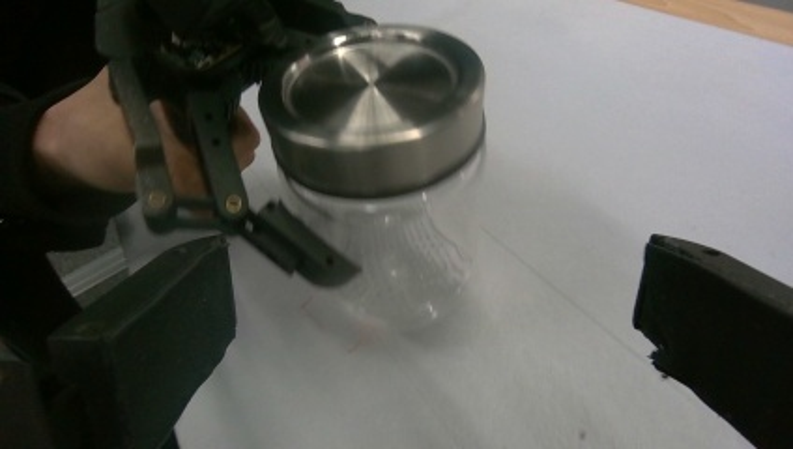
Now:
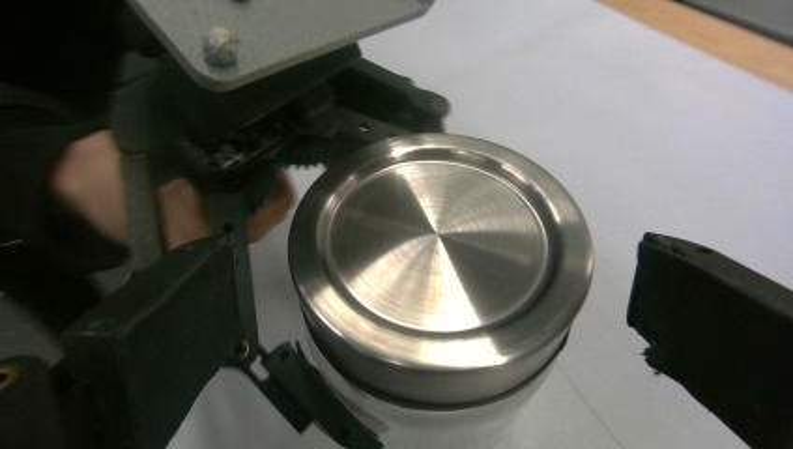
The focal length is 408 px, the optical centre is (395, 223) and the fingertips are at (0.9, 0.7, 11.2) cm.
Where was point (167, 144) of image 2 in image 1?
[148, 56]
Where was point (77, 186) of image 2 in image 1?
[58, 145]
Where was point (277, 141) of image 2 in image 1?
[238, 48]
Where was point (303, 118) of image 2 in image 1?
[257, 30]
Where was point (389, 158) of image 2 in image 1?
[331, 45]
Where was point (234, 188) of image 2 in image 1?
[210, 88]
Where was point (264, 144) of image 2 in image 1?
[228, 50]
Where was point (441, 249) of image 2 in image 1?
[376, 93]
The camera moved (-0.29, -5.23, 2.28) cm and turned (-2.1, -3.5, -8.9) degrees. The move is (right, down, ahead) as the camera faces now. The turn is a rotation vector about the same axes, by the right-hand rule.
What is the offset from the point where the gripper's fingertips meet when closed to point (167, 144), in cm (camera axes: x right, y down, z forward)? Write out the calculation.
Match in image 1: (148, 56)
Lens distortion: small
Corrected for the turn = (148, 56) rotated by (2.1, 3.5, 8.9) degrees = (206, 10)
Disparity in y = 10 - 144 = -134 px
Pixels from centre = 10 - 223 = -213 px
Depth = (focal length · move down - pixels from centre · move ahead) / disparity = (408 · (-5.23) - (-213) · 2.28) / (-134) = (-2133.84 - (-485.64)) / (-134) = -1648.2 / (-134) = 12.3 cm
Right of the camera = (x - centre x) · depth / focal length = (167 - 395) · 12.3 / 408 = -6.9 cm
Down from the camera = (y - centre y) · depth / focal length = (144 - 223) · 12.3 / 408 = -2.4 cm
Offset = (right, down, depth) - fingertips = (-6.9, -2.4, 12.3) - (0.9, 0.7, 11.2) = (-7.8, -3.1, 1.1) cm
Between the fingers? no
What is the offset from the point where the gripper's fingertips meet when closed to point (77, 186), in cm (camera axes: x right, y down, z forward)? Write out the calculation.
Match in image 1: (58, 145)
Lens distortion: small
Corrected for the turn = (58, 145) rotated by (2.1, 3.5, 8.9) degrees = (111, 86)
Disparity in y = 86 - 186 = -100 px
Pixels from centre = 86 - 223 = -137 px
Depth = (focal length · move down - pixels from centre · move ahead) / disparity = (408 · (-5.23) - (-137) · 2.28) / (-100) = (-2133.84 - (-312.36)) / (-100) = -1821.48 / (-100) = 18.2 cm
Right of the camera ≈ -14.4 cm
Down from the camera ≈ -1.7 cm
Offset = (right, down, depth) - fingertips = (-14.4, -1.7, 18.2) - (0.9, 0.7, 11.2) = (-15.3, -2.4, 7.0) cm
Between the fingers? no
